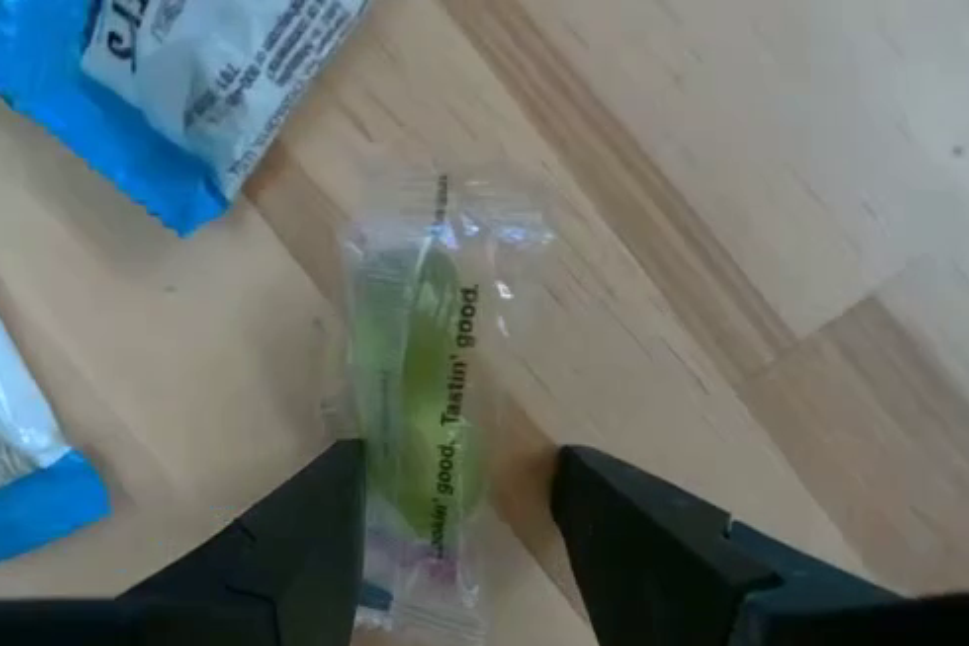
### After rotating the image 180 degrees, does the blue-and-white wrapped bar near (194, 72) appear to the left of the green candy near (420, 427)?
no

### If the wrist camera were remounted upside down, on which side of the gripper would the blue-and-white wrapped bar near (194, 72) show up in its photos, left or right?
right

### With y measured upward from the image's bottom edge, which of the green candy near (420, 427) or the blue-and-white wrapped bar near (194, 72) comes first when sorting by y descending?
the blue-and-white wrapped bar

